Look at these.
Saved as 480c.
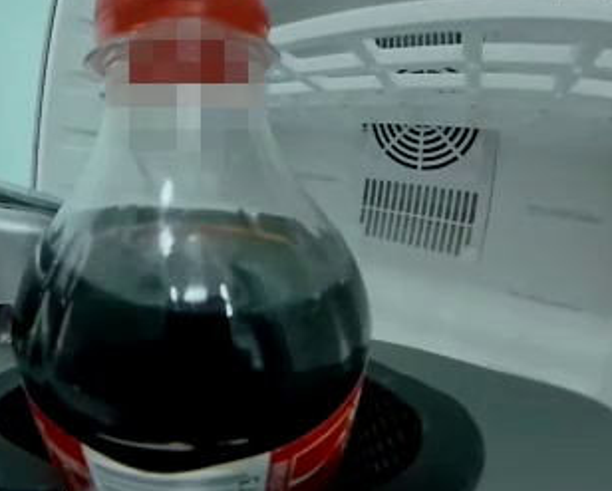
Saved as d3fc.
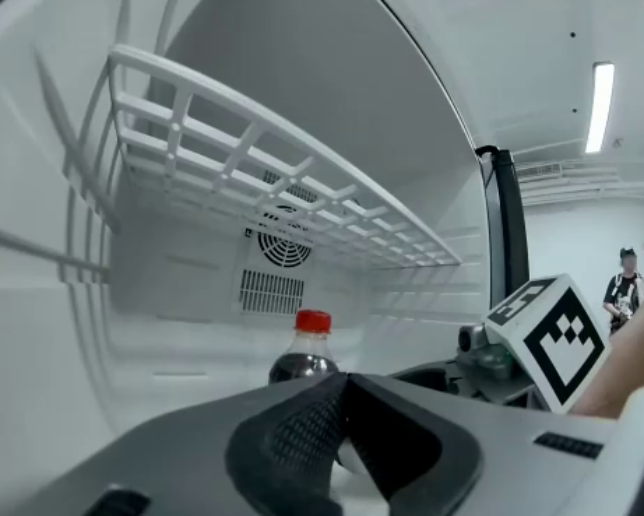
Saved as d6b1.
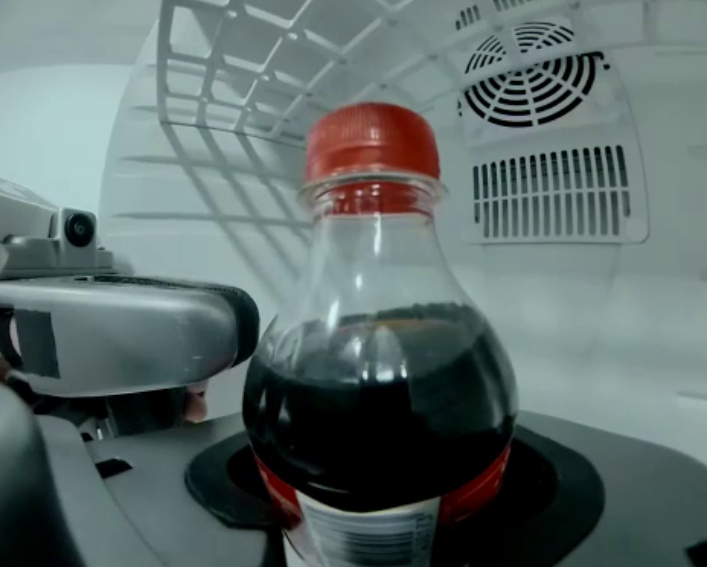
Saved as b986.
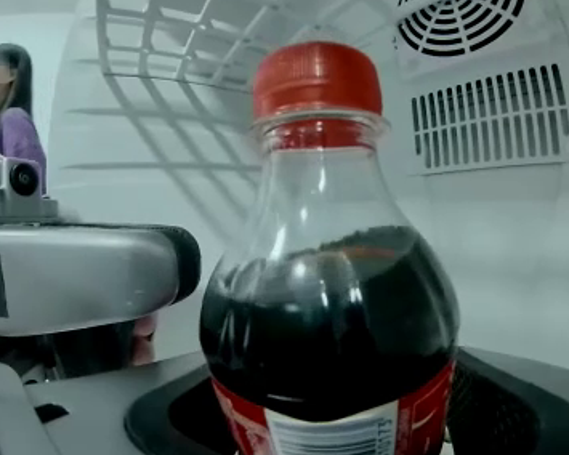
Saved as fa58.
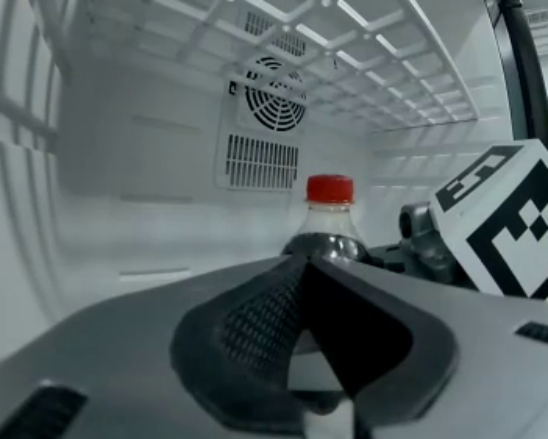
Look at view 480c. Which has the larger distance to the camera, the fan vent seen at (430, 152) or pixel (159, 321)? the fan vent seen at (430, 152)
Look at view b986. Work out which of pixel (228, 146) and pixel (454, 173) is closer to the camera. pixel (454, 173)
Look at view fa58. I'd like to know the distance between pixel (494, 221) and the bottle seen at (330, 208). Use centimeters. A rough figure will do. 9 centimeters
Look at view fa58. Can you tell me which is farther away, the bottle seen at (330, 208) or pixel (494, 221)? the bottle seen at (330, 208)
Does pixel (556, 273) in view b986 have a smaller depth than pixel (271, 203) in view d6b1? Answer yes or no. yes
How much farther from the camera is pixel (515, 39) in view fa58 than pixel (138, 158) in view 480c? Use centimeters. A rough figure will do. 7 centimeters
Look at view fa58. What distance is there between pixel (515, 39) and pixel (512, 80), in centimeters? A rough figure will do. 6 centimeters
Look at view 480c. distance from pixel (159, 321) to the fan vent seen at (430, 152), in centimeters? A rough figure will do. 22 centimeters
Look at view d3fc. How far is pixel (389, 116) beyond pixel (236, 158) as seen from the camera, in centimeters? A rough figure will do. 11 centimeters
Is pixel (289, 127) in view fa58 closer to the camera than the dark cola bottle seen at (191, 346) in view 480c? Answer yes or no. no
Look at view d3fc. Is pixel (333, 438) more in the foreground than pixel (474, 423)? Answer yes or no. no
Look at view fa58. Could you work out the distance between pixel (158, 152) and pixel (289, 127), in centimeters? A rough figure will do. 14 centimeters
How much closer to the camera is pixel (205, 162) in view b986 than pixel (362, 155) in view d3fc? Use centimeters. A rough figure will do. 10 centimeters
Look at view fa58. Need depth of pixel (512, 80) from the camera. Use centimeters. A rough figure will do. 16 centimeters
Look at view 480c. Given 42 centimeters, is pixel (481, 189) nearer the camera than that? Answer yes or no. yes
